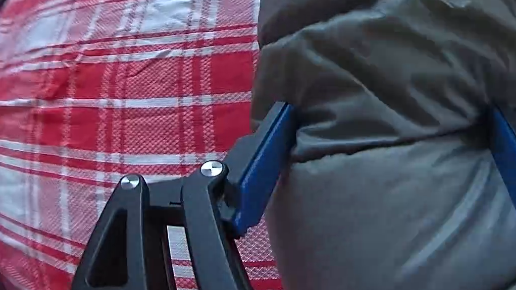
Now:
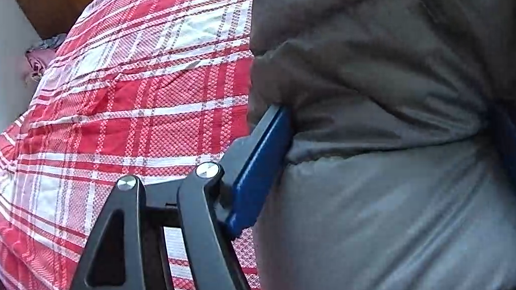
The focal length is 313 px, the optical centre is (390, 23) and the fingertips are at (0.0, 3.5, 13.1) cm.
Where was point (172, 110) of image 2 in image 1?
[145, 103]
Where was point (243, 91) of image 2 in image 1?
[221, 89]
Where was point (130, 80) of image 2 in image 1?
[92, 64]
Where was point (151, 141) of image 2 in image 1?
[125, 136]
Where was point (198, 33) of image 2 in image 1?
[165, 18]
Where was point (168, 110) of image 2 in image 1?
[141, 102]
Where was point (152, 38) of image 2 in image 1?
[113, 15]
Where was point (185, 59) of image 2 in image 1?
[154, 46]
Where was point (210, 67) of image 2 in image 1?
[182, 59]
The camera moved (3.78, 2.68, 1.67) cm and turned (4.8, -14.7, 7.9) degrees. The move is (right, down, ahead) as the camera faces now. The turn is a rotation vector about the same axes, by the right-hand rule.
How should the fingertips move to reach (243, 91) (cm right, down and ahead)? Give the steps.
Match in image 1: (221, 89)
Lens distortion: large, but it mostly cancels out here
Without the rotation = (221, 89) rotated by (-4.8, 14.7, -7.9) degrees = (322, 125)
Disparity in x = 322 - 243 = 79 px
Pixels from centre = 322 - 390 = -68 px
Depth = (focal length * move right - pixels from centre * move ahead) / disparity = (313 * 3.78 - (-68) * 1.67) / 79 = (1183.14 - (-113.56)) / 79 = 1296.7 / 79 = 16.4 cm
Right of the camera: about -8.6 cm
Down from the camera: about 3.9 cm
From the fingertips = (right, down, depth) - fingertips = (-8.6, 3.9, 16.4) - (0.0, 3.5, 13.1) = (-8.6, 0.4, 3.3) cm
Between the fingers? no
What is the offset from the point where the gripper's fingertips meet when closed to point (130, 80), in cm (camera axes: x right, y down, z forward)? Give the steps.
Match in image 1: (92, 64)
Lens distortion: too large to triangulate
Estimated depth: about 18.8 cm
Right of the camera: about -21.6 cm
Down from the camera: about 4.7 cm
From the fingertips = (right, down, depth) - fingertips = (-21.6, 4.7, 18.8) - (0.0, 3.5, 13.1) = (-21.6, 1.2, 5.7) cm
Between the fingers? no
